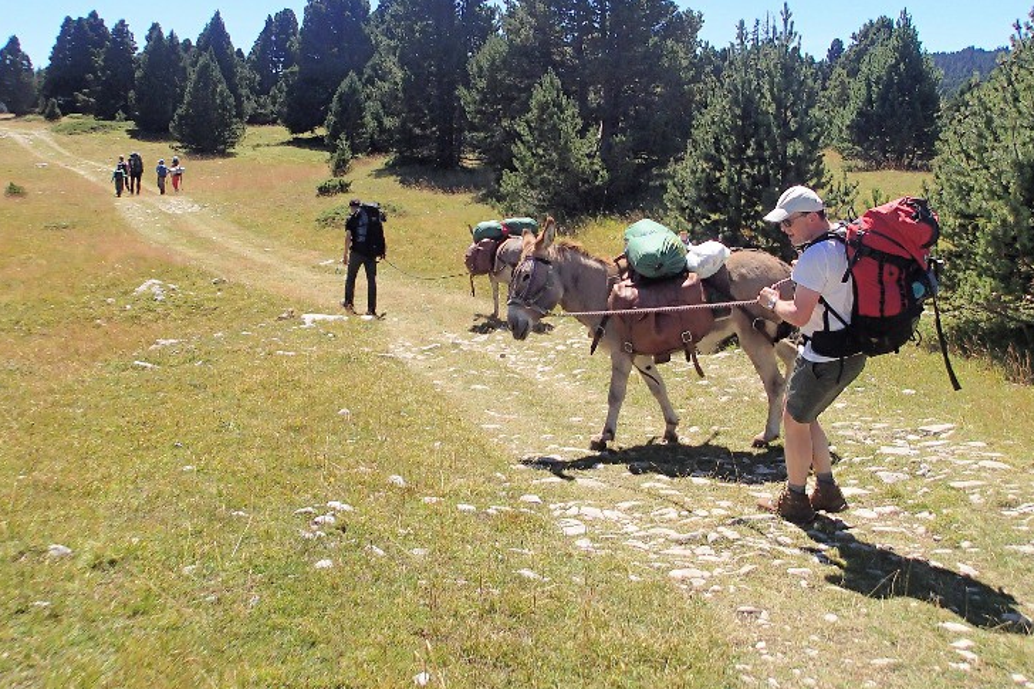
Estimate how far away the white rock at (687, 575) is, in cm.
578.1
